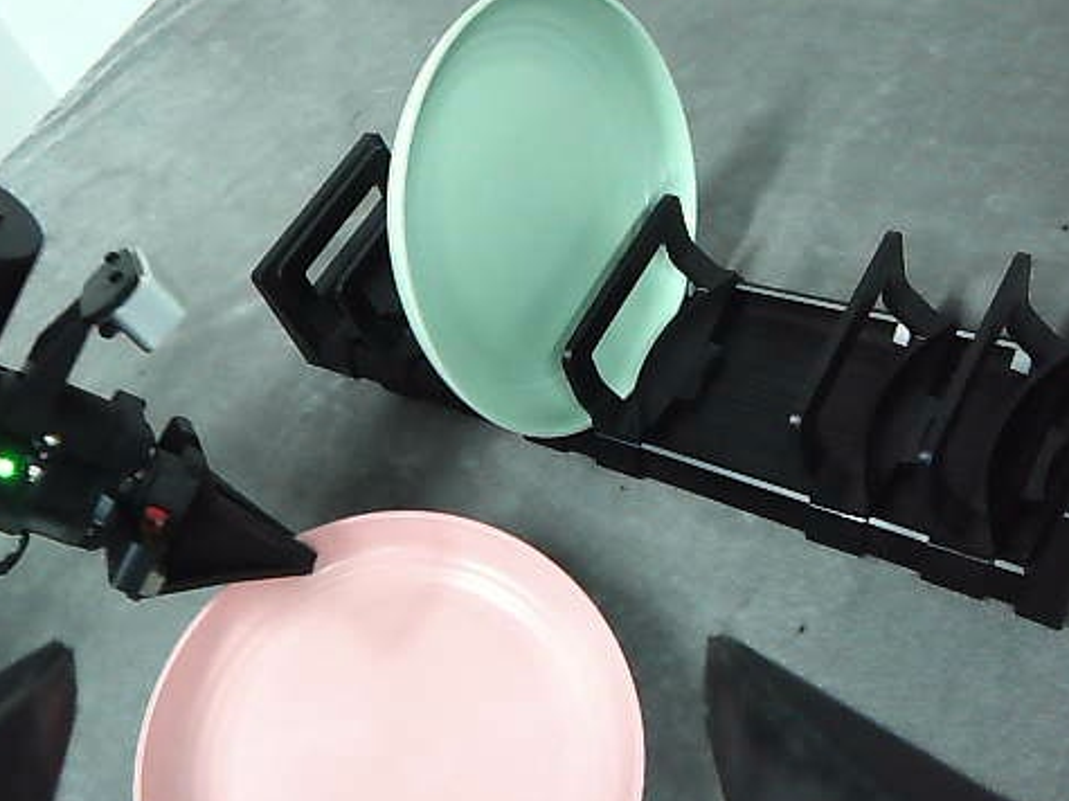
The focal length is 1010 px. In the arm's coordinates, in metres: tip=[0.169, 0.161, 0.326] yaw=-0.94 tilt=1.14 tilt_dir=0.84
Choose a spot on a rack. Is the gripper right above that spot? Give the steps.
Rack: at (867, 442)
Going straight down, the gripper lands: below the image
Offset right in the image ≈ 0.095 m
Offset up in the image ≈ 0.215 m
Image right, in the arm's axes = (cos(yaw), sin(yaw)) = (cos(-0.94), sin(-0.94)) = (0.590, -0.808)
Image up, in the arm's axes = (-sin(yaw), cos(yaw)) = (0.808, 0.590)
Move = offset right × image right + offset up × image up = 0.095 × (0.590, -0.808) + 0.215 × (0.808, 0.590) = (0.230, 0.050) m
New position = tip + move = (0.169, 0.161) + (0.230, 0.050) = (0.399, 0.211) m
Length of the move = √(0.230² + 0.050²) = 0.235 m
Lined up (within 0.02 m)? 0.235 ≥ 0.02, so no
